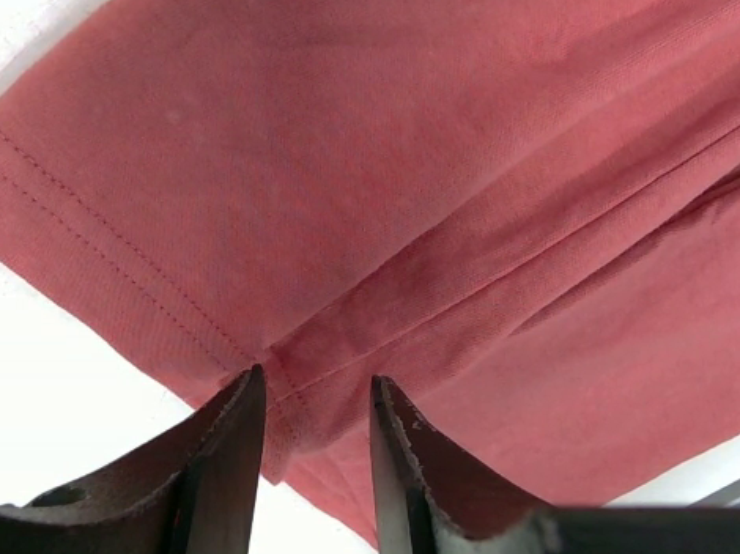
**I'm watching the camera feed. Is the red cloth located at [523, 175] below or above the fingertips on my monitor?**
The red cloth located at [523, 175] appears above the fingertips in the 2D image.

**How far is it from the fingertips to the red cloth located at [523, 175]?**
My estimate: 7.8 cm.

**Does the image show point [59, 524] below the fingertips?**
Yes.

